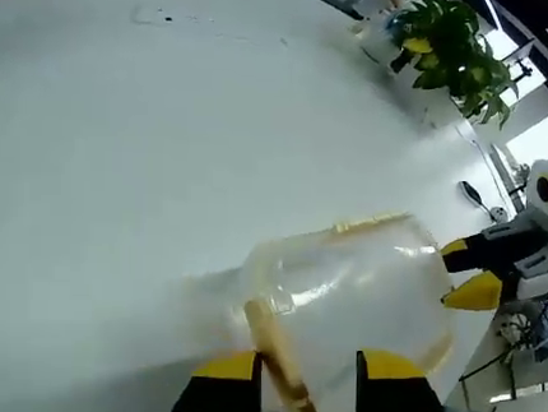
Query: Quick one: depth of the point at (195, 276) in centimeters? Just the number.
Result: 17.8
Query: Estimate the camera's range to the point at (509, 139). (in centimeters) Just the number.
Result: 335.3
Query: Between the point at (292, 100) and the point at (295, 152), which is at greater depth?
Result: point at (292, 100)
